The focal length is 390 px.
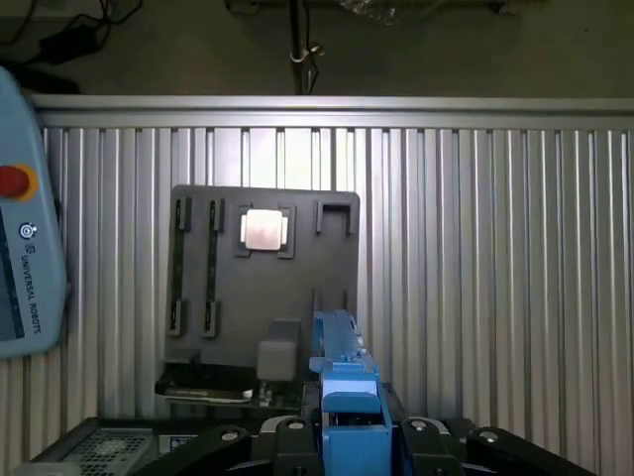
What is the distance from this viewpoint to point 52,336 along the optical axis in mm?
393

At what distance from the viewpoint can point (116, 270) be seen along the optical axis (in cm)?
42.5

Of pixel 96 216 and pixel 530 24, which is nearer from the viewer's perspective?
pixel 96 216

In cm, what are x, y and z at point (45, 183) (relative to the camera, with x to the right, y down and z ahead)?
(-27.3, -5.9, 38.9)

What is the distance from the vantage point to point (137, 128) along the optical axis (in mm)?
430

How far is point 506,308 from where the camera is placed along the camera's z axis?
1.432 ft

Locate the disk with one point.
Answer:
[342,372]

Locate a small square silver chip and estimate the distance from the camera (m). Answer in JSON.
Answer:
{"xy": [264, 231], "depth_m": 0.412}

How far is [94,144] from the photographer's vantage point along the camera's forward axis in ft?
1.405

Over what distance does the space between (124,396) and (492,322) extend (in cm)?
41.7

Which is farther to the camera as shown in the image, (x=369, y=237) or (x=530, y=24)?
(x=530, y=24)

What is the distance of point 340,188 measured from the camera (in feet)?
1.428

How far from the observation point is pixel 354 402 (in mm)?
104

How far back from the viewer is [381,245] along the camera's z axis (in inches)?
17.12

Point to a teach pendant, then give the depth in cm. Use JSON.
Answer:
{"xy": [25, 219], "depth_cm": 38.7}

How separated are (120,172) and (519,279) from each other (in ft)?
1.518

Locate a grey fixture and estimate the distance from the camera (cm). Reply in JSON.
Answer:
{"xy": [229, 288], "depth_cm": 42.0}

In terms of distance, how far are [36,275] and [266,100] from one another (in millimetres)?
301

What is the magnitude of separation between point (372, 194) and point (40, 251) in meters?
0.351

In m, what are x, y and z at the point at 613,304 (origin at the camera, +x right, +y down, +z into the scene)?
(0.341, 0.072, 0.442)

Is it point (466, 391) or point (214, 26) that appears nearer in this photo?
point (466, 391)
